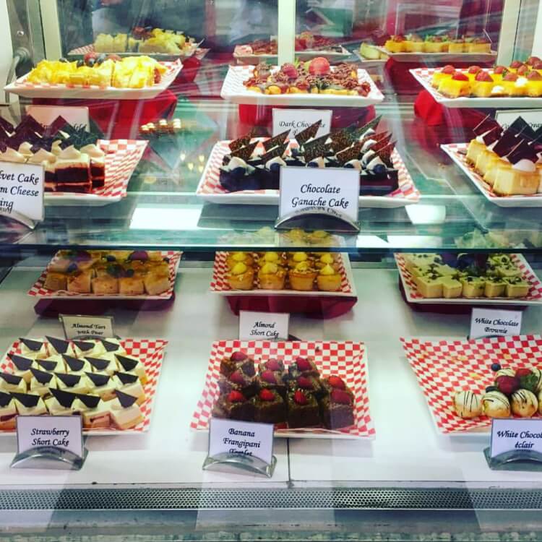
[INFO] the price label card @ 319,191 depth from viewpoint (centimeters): 116.2
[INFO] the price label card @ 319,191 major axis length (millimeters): 90
